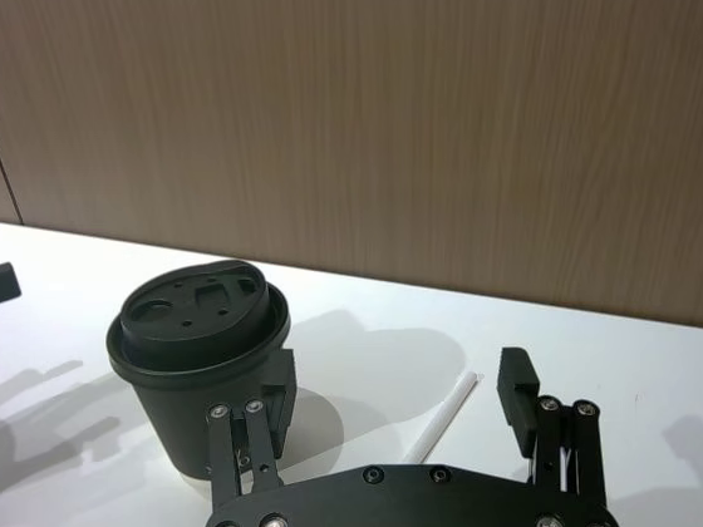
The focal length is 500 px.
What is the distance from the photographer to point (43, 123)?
1.722ft

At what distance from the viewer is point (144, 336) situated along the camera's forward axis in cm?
22.5

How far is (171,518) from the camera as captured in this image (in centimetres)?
26.3

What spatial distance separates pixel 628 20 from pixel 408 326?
0.863 ft

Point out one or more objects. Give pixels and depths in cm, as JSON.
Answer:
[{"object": "cup", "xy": [206, 361], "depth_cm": 22.3}, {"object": "straw", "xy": [445, 419], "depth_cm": 31.5}]

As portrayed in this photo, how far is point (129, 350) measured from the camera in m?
0.23

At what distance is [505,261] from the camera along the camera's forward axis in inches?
16.59

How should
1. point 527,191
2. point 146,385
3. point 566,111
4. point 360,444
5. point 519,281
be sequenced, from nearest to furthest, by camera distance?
point 146,385 < point 360,444 < point 566,111 < point 527,191 < point 519,281

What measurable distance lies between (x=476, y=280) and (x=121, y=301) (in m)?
0.32

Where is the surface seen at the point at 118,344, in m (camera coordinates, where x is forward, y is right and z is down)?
(0.242, -0.113, 0.039)

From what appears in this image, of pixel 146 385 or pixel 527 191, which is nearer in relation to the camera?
pixel 146 385

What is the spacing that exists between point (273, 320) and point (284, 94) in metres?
0.24

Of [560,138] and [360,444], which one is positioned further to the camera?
[560,138]

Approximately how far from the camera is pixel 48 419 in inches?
12.88

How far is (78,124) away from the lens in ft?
1.67

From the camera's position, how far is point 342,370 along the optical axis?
36.2cm

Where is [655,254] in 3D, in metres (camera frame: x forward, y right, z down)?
(0.372, 0.236, -0.007)

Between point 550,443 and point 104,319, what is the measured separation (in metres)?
0.40
